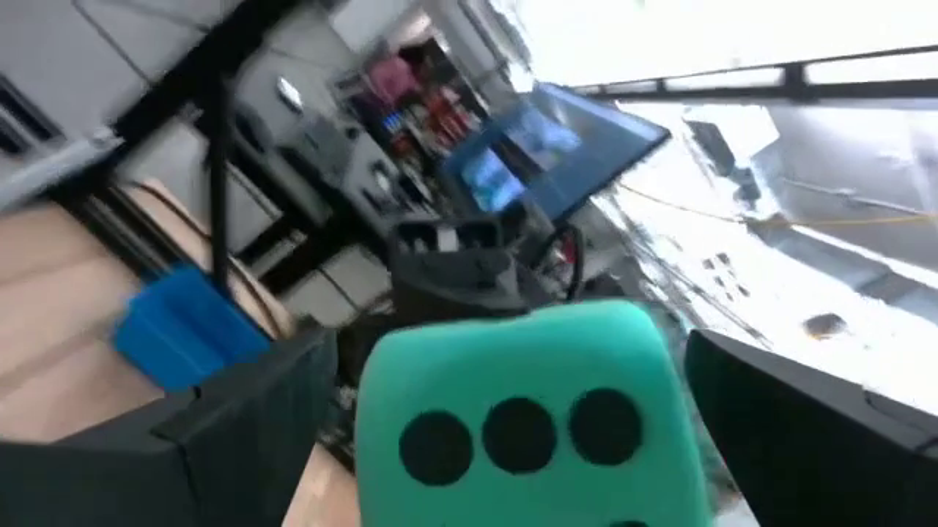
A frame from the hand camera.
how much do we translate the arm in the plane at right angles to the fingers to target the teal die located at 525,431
0.0 centimetres right, 0.8 centimetres down
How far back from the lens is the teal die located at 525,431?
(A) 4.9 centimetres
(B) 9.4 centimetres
B
